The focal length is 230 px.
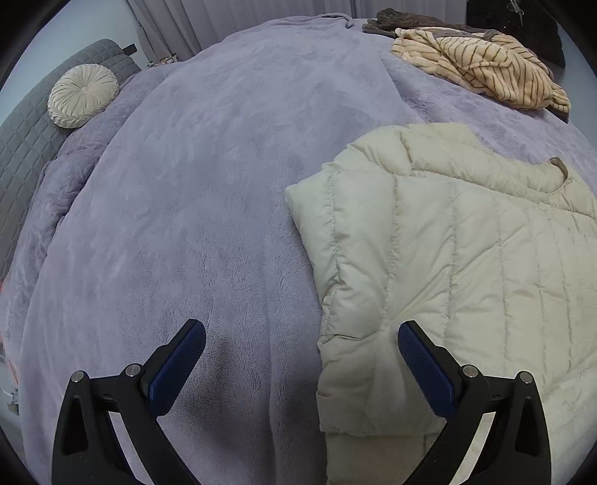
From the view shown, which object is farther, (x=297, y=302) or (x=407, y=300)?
(x=297, y=302)

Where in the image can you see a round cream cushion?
[83, 95]

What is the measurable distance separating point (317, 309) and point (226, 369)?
7.1 cm

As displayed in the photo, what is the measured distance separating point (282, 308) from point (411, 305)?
0.078 metres

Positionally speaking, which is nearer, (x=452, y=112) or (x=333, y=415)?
(x=333, y=415)

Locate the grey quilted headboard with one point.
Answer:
(25, 141)

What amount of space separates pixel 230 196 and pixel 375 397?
178mm

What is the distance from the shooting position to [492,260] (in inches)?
4.22

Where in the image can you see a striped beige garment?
(481,71)

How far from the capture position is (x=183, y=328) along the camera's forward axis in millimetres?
97

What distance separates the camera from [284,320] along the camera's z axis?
13.9 centimetres

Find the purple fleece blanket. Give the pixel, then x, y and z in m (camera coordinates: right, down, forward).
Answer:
(205, 205), at (-0.081, -0.041, 0.181)

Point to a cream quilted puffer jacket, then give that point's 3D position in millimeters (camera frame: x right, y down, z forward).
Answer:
[466,268], at (101, 9, 112)

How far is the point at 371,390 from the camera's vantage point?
9.8cm

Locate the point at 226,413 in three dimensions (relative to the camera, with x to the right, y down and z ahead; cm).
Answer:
(-4.8, 10.2, 11.5)

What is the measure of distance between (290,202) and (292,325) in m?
0.076

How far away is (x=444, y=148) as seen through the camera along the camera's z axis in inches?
5.64

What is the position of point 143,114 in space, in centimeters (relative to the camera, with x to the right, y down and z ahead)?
(-34.5, -30.5, 34.2)

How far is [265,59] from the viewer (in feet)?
1.037

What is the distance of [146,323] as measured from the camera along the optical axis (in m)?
0.144

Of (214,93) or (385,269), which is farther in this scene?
(214,93)

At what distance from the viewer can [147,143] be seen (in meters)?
0.271
